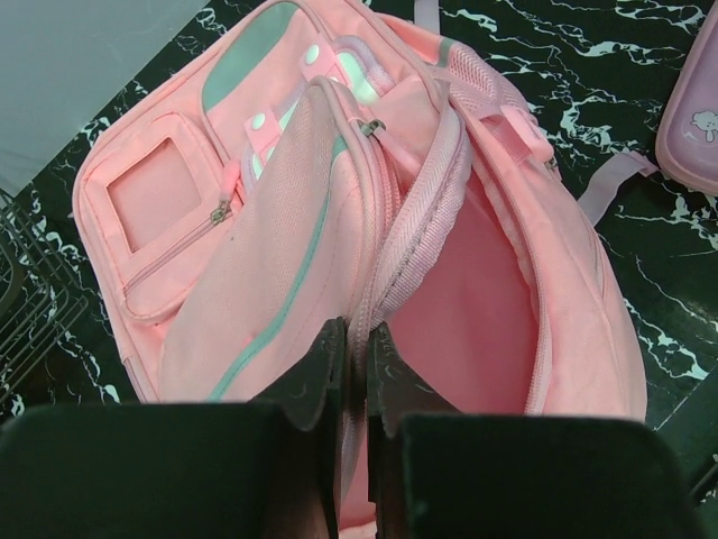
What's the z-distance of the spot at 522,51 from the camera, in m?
About 0.434 meters

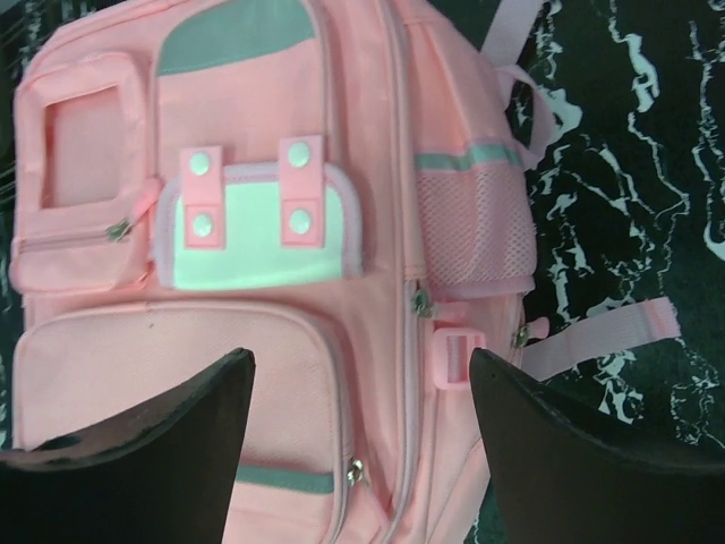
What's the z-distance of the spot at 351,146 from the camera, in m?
About 0.219 meters

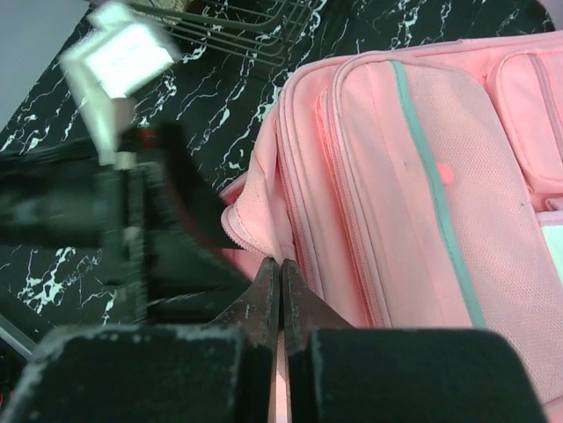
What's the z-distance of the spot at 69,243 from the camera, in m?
About 0.200 meters

